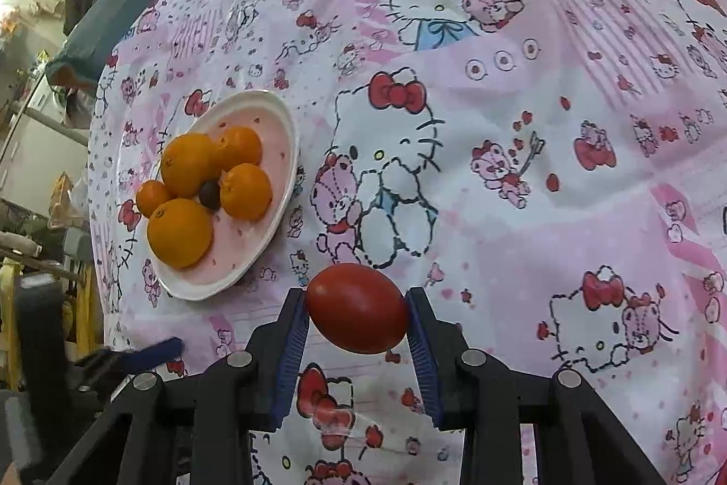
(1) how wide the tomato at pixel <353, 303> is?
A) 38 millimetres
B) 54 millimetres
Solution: A
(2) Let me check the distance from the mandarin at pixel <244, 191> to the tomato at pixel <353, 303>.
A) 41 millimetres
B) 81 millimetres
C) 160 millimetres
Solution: C
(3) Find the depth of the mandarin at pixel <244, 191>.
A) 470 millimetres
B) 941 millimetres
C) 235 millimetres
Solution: C
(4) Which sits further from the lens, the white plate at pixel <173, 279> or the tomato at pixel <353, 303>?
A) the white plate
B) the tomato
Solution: A
